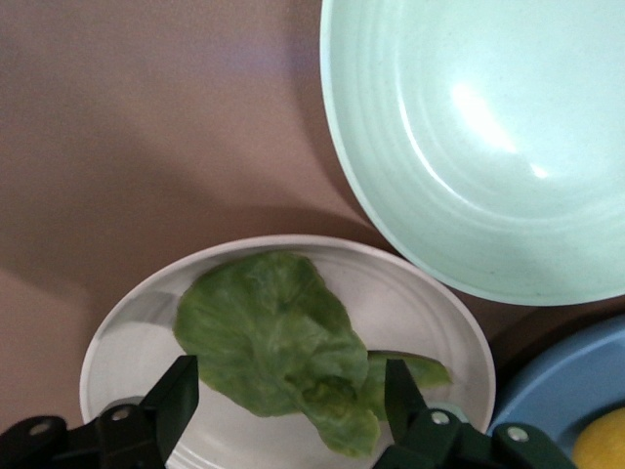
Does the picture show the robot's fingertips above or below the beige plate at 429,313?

below

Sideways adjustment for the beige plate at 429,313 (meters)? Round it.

0.07 m right

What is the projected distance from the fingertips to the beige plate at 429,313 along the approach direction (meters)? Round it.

0.02 m

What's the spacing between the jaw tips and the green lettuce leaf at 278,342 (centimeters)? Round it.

2 cm

